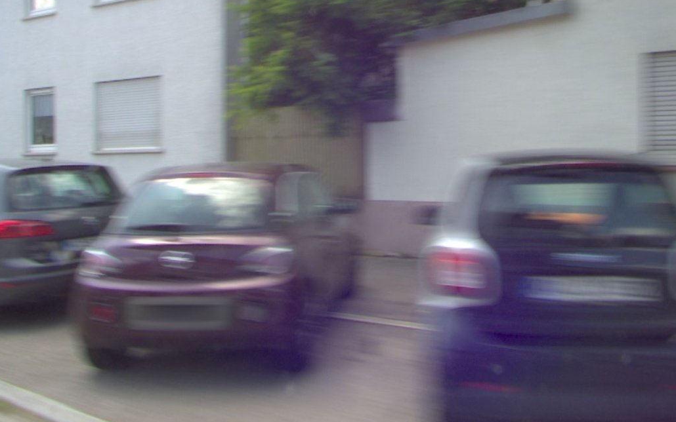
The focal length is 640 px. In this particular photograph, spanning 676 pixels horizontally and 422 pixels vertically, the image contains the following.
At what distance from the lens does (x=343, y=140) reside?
1040cm

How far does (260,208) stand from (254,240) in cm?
29

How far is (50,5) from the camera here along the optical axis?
14.4 m

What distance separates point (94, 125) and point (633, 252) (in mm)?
12472

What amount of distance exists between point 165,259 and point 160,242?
0.38 feet

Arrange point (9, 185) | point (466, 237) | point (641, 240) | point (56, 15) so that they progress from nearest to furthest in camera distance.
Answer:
point (641, 240) < point (466, 237) < point (9, 185) < point (56, 15)

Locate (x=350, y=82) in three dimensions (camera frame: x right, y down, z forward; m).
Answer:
(0.21, -1.93, 9.90)

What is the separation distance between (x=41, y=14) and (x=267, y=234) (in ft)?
40.1

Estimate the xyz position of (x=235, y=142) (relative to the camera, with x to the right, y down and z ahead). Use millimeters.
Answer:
(-1844, -1208, 11796)

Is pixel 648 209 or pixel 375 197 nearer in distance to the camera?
pixel 648 209

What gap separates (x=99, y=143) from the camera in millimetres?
13610

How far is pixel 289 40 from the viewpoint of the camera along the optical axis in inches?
337

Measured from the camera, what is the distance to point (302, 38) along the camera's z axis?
899cm

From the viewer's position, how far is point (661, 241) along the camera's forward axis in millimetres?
3063

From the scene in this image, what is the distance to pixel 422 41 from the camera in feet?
30.3

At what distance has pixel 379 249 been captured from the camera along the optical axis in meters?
9.89

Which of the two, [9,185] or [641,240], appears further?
[9,185]

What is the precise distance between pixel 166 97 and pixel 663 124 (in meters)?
8.75

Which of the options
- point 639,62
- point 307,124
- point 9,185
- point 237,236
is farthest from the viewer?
point 307,124

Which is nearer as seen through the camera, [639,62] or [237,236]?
[237,236]

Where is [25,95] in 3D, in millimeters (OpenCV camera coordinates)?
(-6965, -2517, 14849)

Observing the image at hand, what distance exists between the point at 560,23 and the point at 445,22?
164 cm

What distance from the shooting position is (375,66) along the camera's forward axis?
416 inches
